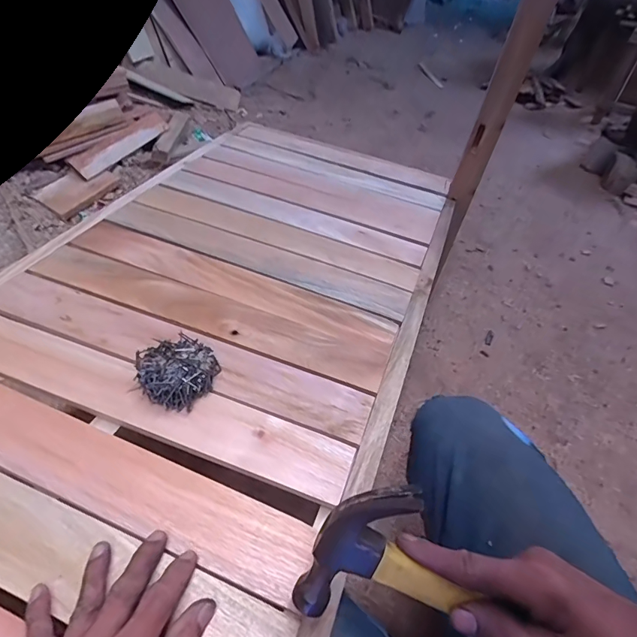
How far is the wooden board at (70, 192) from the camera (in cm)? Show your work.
Opposite edges: (31, 195), (119, 178)
Physical size ≈ 28.5 cm
Size in the image = √((119 - 31)² + (195 - 178)²) = 90 px
Focal length ≈ 420 px
Depth = focal length · physical size / size in the image = 420 · 28.5 / 90 = 133.0 cm
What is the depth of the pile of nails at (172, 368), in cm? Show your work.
Opposite edges: (135, 369), (221, 369)
Physical size ≈ 10.0 cm
Size in the image = 221 - 135 = 86 px
Depth = focal length · physical size / size in the image = 420 · 10.0 / 86 = 48.8 cm
